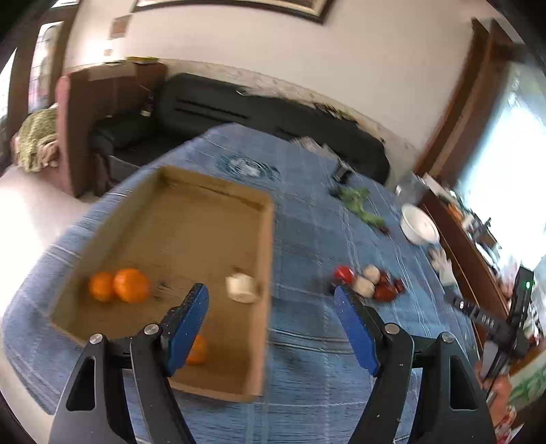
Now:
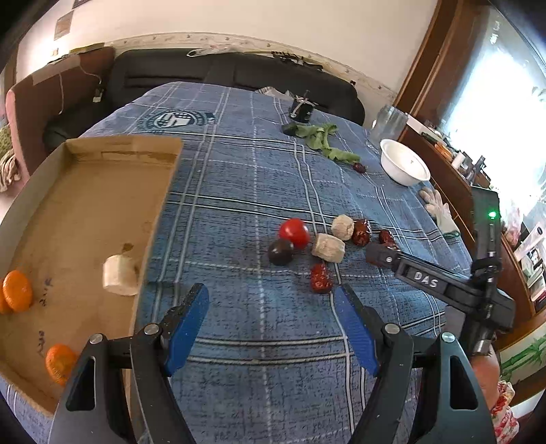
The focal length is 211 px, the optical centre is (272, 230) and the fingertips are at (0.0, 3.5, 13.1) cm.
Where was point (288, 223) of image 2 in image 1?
[340, 268]
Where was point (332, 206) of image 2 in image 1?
[365, 258]
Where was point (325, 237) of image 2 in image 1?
[362, 279]
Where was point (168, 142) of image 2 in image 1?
[259, 196]
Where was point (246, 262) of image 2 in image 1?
[314, 289]
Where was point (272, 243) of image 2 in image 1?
[329, 279]
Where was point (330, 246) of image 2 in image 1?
[364, 285]
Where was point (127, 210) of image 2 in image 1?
[232, 242]
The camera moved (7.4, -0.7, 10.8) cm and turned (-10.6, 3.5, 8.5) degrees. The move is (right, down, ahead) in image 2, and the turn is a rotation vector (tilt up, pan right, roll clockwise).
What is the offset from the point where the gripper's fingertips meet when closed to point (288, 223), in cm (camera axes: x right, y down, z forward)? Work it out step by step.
In image 1: (340, 268)
Lens distortion: too large to triangulate
Depth by eye ≈ 20.0 cm
Right of the camera = (x - centre x) · depth / focal length = (288 - 272) · 20.0 / 211 = 1.5 cm
Down from the camera = (y - centre y) · depth / focal length = (223 - 230) · 20.0 / 211 = -0.7 cm
Offset = (right, down, depth) - fingertips = (1.5, -0.7, 20.0) - (0.0, 3.5, 13.1) = (1.5, -4.2, 6.9) cm
Would closing now pinch that exact spot? no
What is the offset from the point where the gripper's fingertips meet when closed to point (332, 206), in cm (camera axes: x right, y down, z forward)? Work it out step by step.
In image 1: (365, 258)
Lens distortion: too large to triangulate
Depth by eye ≈ 27.8 cm
Right of the camera ≈ 8.3 cm
Down from the camera ≈ -3.3 cm
Offset = (right, down, depth) - fingertips = (8.3, -3.3, 27.8) - (0.0, 3.5, 13.1) = (8.3, -6.8, 14.7) cm
Would closing now pinch that exact spot? no
